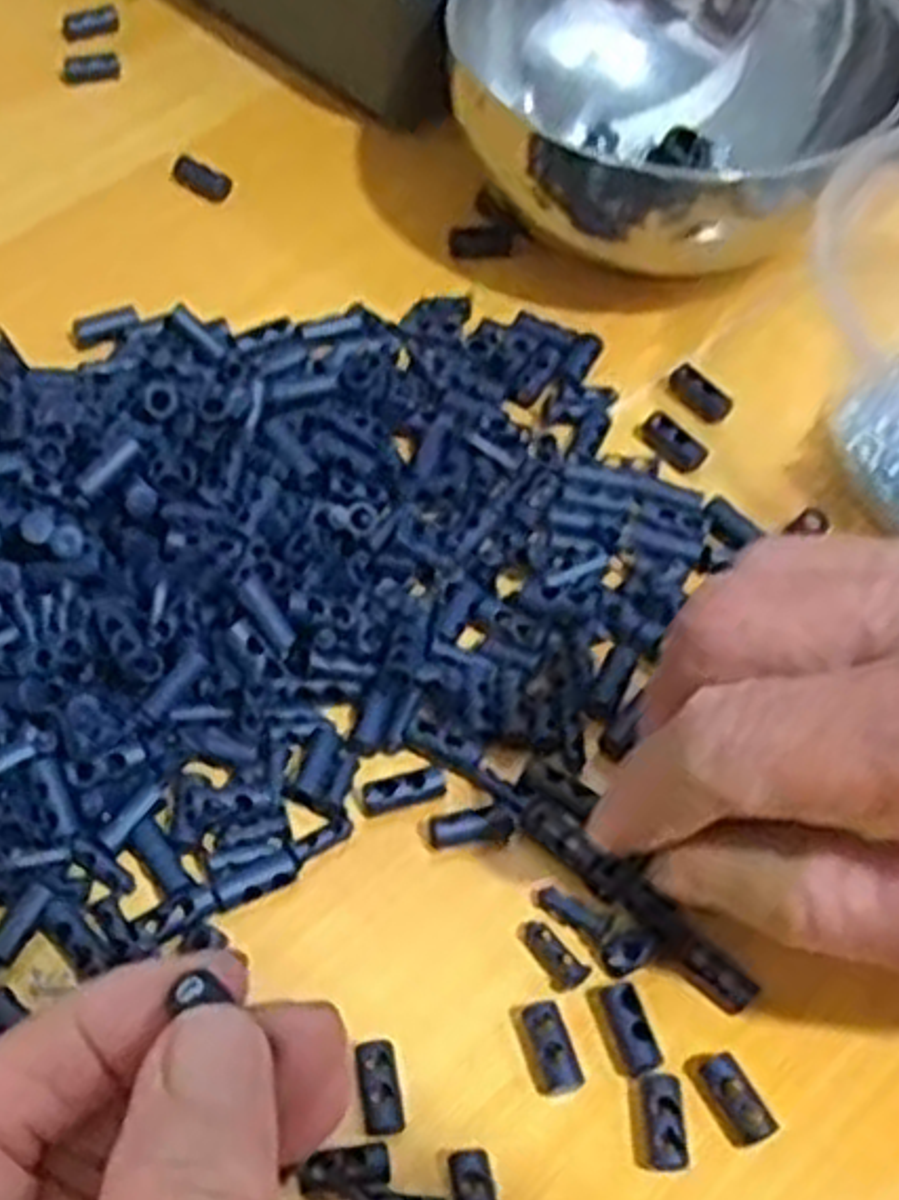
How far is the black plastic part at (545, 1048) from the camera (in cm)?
28.0
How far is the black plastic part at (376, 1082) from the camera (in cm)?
27.6
